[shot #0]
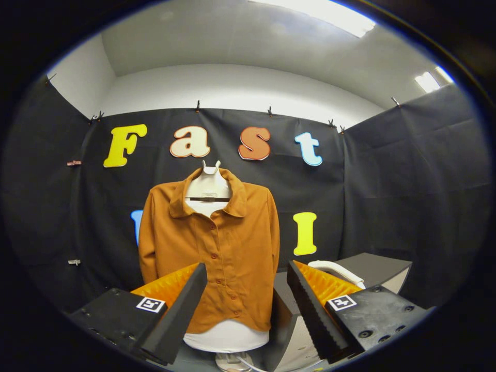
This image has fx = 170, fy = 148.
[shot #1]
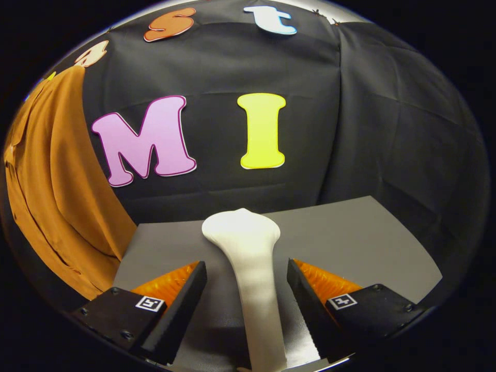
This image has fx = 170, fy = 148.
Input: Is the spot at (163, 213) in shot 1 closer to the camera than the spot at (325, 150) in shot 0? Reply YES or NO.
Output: YES
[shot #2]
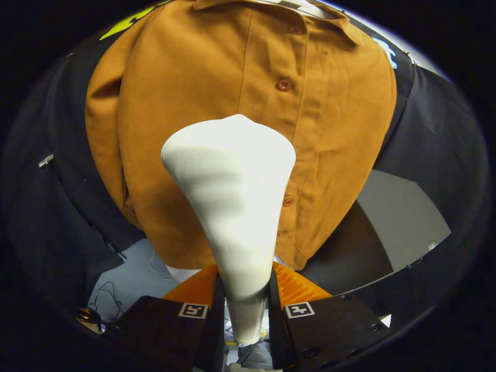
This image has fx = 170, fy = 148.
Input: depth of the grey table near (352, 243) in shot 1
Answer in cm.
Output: around 22.2 cm
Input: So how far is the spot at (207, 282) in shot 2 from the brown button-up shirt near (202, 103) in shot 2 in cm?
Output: around 17.6 cm
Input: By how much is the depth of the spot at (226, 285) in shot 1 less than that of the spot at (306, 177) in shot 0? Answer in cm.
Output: 92.1 cm
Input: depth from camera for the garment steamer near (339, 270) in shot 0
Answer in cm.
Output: around 45.0 cm
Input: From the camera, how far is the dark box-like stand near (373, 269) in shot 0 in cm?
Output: around 45.8 cm
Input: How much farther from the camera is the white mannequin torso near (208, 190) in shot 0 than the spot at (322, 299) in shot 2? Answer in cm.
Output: 43.7 cm
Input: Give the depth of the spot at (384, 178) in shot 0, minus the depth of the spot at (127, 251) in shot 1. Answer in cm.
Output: 66.8 cm
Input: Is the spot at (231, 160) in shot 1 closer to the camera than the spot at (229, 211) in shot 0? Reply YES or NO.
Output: NO
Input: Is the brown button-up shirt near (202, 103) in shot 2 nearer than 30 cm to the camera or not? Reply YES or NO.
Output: YES
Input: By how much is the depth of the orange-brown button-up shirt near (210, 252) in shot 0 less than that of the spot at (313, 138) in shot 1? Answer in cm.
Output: 23.7 cm
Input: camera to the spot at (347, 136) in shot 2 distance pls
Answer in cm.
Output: around 19.0 cm
